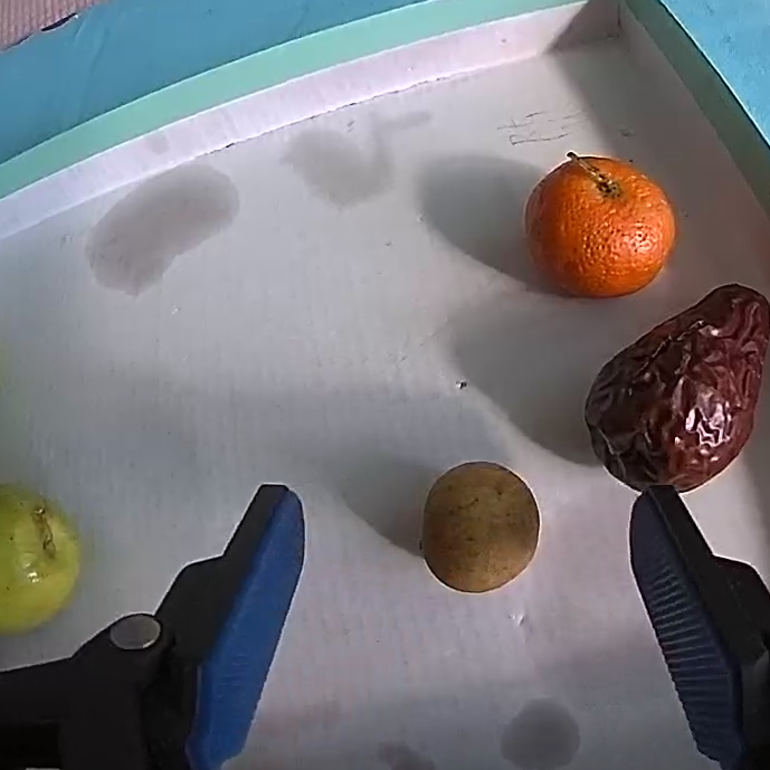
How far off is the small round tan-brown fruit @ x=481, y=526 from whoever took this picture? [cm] 12.9
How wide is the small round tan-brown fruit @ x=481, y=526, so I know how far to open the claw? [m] 0.024
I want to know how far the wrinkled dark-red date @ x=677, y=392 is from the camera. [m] 0.128
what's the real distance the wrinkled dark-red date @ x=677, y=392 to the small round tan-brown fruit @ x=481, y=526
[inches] 1.8
